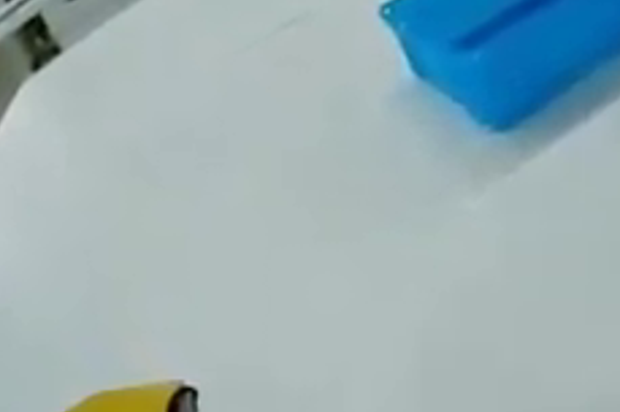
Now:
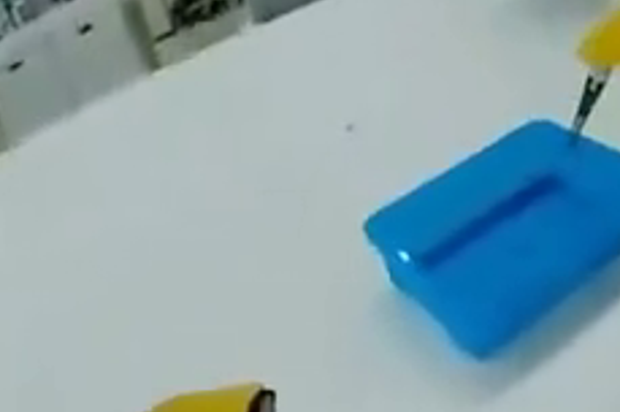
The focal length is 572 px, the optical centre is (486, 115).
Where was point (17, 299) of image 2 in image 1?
[59, 168]
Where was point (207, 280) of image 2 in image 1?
[238, 107]
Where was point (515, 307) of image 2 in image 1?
[540, 69]
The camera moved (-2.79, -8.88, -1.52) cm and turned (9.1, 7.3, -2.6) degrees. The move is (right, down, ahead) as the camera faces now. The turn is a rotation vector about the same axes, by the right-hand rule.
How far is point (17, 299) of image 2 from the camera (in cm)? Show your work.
Same point in image 1: (59, 168)
Lens distortion: too large to triangulate
Estimated depth ≈ 43.2 cm
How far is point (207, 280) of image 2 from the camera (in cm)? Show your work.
Same point in image 1: (238, 107)
Lens distortion: too large to triangulate
Estimated depth ≈ 43.0 cm
